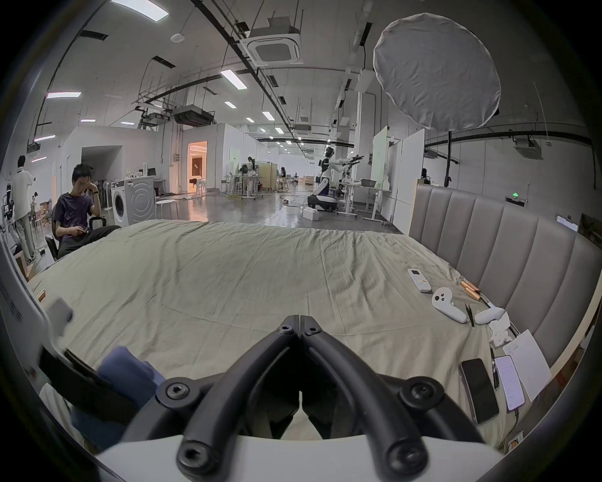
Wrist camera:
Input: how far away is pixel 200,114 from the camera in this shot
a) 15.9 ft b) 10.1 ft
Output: a)
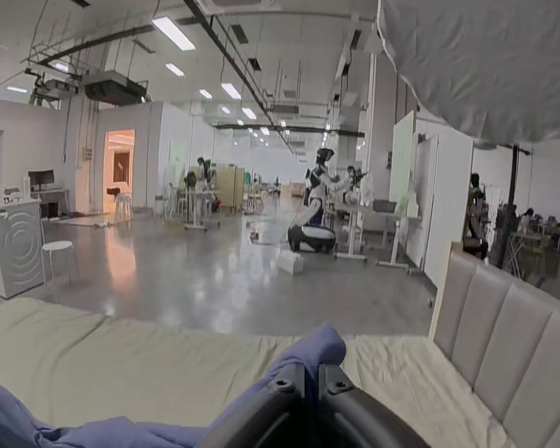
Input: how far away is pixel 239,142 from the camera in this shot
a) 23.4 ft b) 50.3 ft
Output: a)
